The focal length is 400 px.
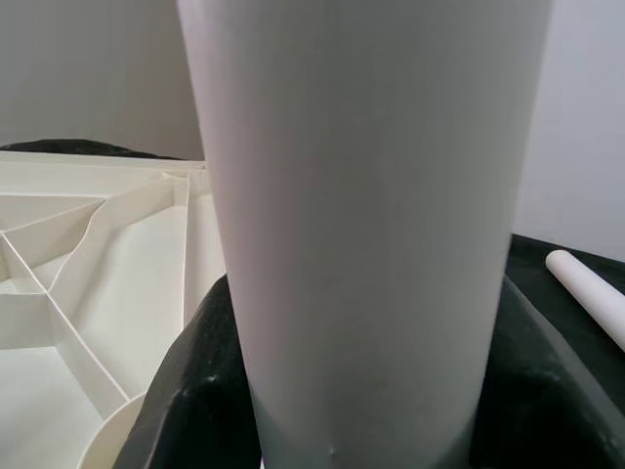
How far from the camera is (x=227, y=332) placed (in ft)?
0.20

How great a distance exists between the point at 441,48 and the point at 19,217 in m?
0.33

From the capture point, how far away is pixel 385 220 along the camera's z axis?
0.05 meters

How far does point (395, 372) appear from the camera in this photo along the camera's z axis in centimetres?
5.3

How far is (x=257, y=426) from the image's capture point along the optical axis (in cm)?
6.3

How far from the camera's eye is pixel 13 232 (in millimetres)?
254

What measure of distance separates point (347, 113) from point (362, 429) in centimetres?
4.2

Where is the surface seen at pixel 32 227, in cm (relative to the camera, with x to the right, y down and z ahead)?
(-19.1, -0.2, 26.5)

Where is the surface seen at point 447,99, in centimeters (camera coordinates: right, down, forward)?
(1.5, -1.5, 4.5)

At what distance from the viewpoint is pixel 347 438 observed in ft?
0.18

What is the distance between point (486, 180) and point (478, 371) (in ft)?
0.09

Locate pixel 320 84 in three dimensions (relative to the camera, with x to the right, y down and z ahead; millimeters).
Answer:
(1, -16, 44)

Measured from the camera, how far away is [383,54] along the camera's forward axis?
42 mm

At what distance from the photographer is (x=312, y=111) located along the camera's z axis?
45mm

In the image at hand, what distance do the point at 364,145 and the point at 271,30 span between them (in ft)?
0.05

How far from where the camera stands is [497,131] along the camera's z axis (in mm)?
49

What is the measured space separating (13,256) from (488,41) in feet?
0.91

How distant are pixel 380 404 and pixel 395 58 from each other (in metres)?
0.04
